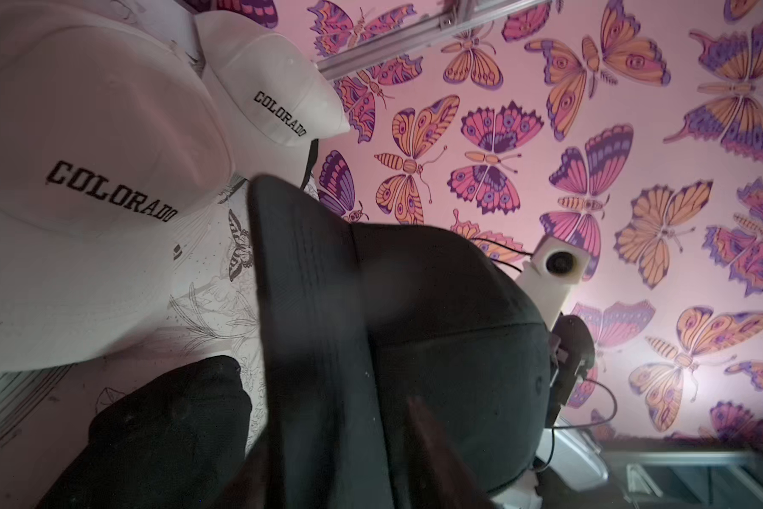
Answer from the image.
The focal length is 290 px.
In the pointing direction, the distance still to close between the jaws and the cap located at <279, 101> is 35 cm.
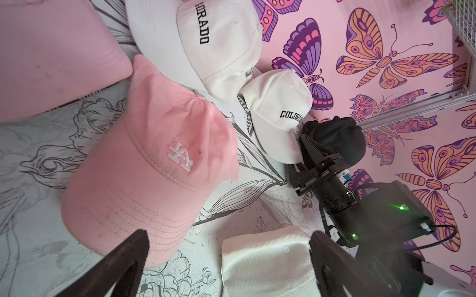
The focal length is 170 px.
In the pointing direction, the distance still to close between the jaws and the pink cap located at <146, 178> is 7 cm.
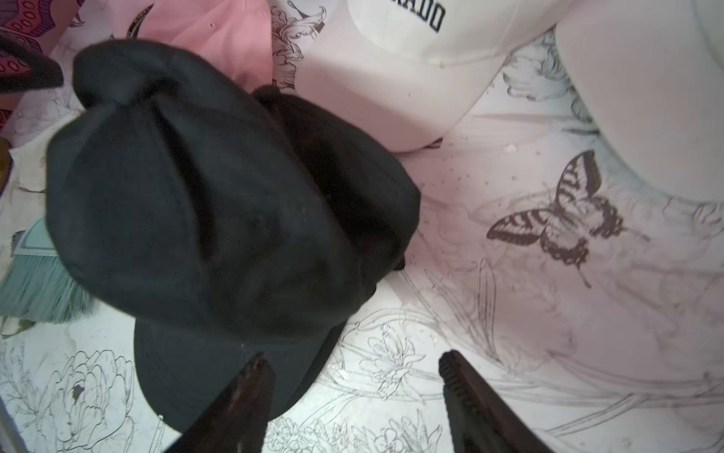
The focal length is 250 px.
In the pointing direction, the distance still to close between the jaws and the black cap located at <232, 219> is 3 cm.
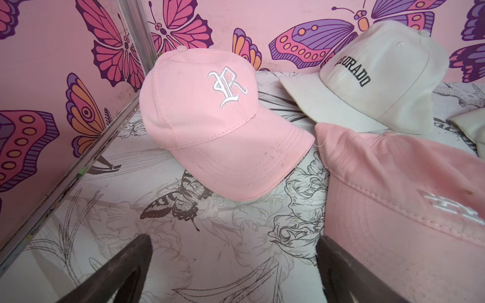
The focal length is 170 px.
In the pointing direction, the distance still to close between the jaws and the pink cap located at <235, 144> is 11 cm.
